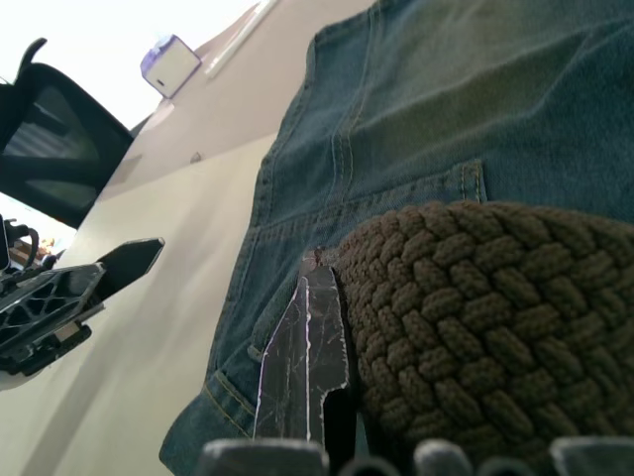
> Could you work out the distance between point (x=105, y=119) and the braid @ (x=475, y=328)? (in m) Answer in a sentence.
The estimated distance from the braid @ (x=475, y=328) to point (x=105, y=119) is 1.036 m.
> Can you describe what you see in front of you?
A chunky brown knitted item lies on blue denim fabric on a pale table, with my dark gripper finger beside it, another black robotic gripper at the left, and a small white box farther back.
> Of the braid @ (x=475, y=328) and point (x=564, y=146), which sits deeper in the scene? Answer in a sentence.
Seen from the camera, of the braid @ (x=475, y=328) and point (x=564, y=146) the further one is point (x=564, y=146).
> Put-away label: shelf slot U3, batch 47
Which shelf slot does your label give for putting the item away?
Slot U3
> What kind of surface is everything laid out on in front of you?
A pale, smooth tabletop
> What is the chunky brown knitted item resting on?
Blue denim fabric
